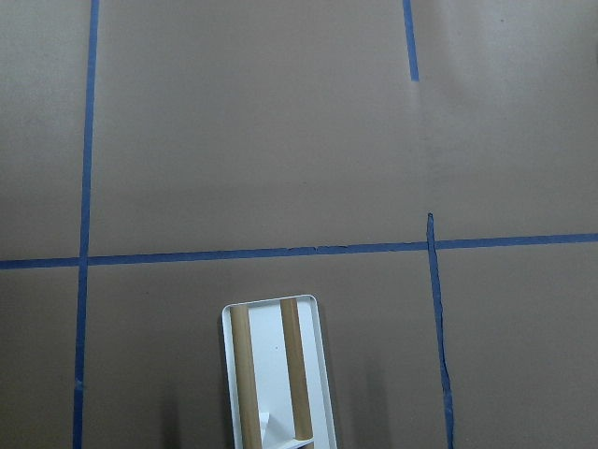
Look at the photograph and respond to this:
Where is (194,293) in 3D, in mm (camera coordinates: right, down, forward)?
(-119, 75, 494)

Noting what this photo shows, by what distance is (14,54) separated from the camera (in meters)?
0.55

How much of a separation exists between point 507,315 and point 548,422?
11.9 centimetres

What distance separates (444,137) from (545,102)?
136mm

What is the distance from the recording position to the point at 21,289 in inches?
19.43

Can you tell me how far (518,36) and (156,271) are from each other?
534mm

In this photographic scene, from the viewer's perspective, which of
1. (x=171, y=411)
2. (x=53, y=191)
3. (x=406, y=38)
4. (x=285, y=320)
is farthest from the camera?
(x=406, y=38)

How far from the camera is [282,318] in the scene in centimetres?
38.4

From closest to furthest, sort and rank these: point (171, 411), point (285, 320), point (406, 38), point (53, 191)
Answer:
point (285, 320), point (171, 411), point (53, 191), point (406, 38)

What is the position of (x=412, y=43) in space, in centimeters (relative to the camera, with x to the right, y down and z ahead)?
(14.3, -23.2, 55.0)

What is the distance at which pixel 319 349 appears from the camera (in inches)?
19.00

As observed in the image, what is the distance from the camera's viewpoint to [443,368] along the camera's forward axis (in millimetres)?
481

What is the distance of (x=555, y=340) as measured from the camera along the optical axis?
485mm

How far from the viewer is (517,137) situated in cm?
52.8

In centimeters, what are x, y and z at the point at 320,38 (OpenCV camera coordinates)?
(2.7, -23.8, 55.1)

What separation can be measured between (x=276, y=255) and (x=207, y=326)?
110 mm

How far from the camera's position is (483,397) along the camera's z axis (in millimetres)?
475

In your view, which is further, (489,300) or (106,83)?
(106,83)

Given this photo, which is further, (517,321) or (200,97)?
(200,97)

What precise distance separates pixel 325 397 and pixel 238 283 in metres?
0.16

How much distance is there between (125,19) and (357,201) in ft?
1.24

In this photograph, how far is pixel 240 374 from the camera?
34.6 centimetres
